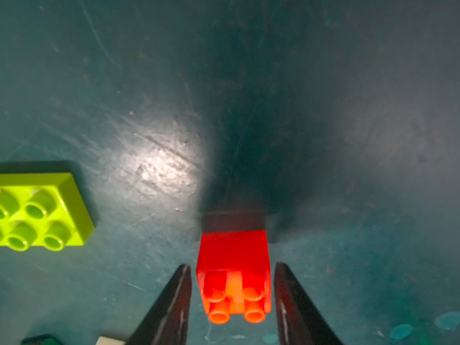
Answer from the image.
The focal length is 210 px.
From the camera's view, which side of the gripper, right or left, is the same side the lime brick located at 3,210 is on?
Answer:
left
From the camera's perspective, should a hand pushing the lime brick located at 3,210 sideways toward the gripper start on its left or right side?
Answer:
left
